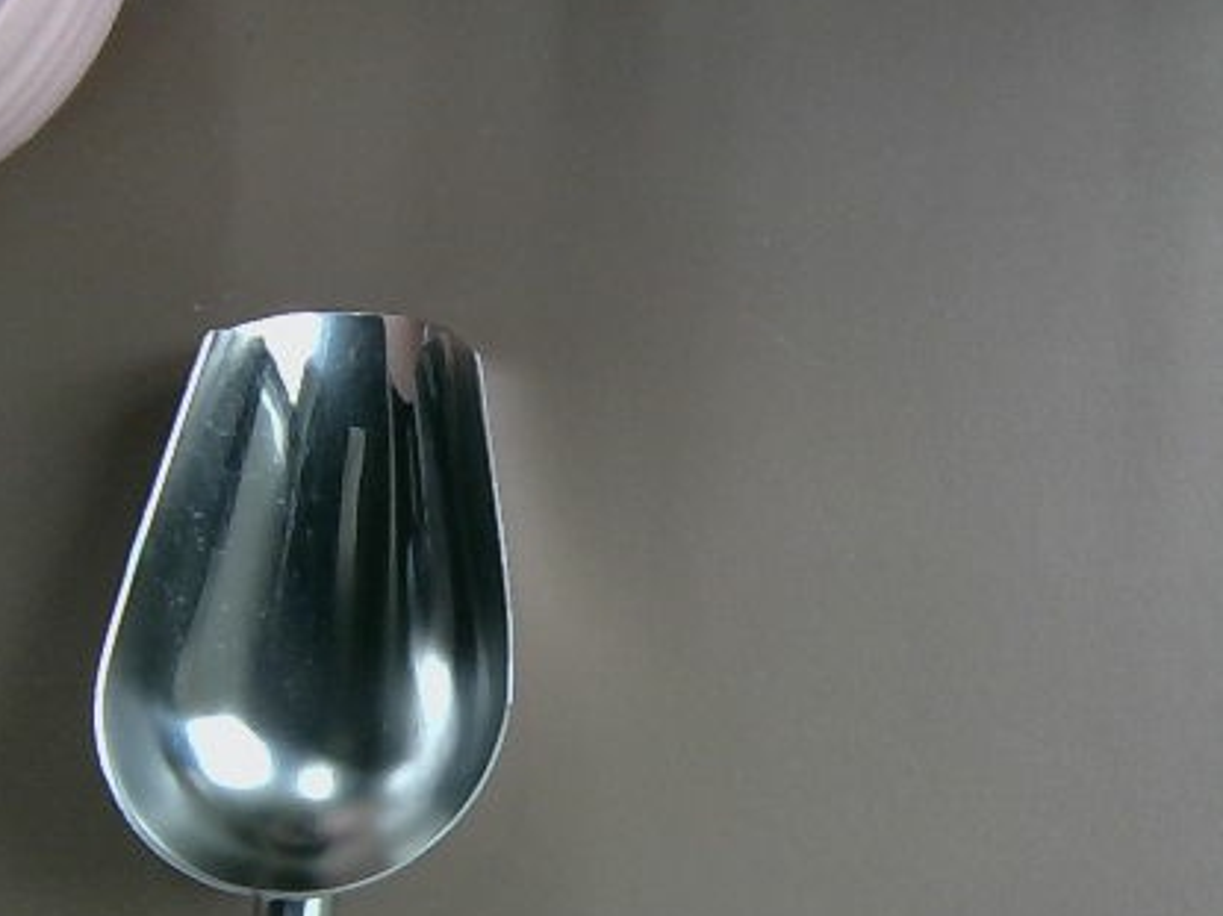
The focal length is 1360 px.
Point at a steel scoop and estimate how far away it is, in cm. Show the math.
Location: (310, 611)
Edges: (96, 736), (441, 838)
Span in the image = √((441 - 96)² + (838 - 736)²) = 360 px
True span ≈ 8.5 cm
Depth = focal length × true span / span in the image = 1360 × 8.5 / 360 = 32.1 cm
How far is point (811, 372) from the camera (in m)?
0.364
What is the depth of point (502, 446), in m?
0.364
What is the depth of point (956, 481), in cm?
36.4
